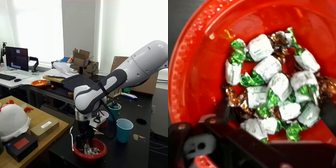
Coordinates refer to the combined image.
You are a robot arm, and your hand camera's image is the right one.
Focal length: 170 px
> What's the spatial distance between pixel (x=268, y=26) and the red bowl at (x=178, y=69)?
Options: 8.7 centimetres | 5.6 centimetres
8.7 centimetres
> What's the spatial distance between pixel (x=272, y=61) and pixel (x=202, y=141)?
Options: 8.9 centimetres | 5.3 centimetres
8.9 centimetres
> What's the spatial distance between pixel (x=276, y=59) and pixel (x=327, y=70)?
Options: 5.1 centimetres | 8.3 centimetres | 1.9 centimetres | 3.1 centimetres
5.1 centimetres
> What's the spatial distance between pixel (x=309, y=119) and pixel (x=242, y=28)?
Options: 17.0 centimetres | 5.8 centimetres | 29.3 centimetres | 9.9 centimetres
9.9 centimetres
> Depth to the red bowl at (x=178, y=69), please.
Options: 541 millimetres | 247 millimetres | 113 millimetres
113 millimetres
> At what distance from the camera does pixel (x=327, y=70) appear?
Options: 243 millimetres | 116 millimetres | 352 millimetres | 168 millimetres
168 millimetres
